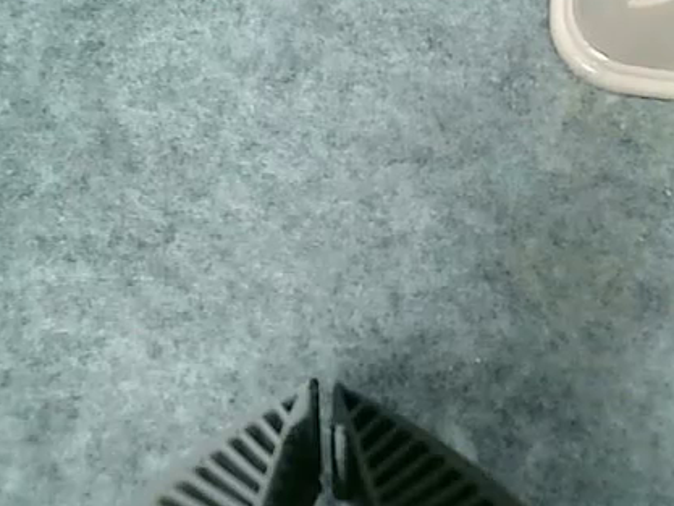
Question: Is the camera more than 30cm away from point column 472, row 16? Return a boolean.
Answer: False

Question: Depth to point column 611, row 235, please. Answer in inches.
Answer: Approximately 6.3in.

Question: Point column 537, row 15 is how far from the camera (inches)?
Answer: Approximately 6.7in.

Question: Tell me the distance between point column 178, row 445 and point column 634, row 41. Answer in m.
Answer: Approximately 0.131m.

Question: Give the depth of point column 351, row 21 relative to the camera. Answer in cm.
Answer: Approximately 17.0cm.

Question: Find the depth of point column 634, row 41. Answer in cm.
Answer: Approximately 16.6cm.

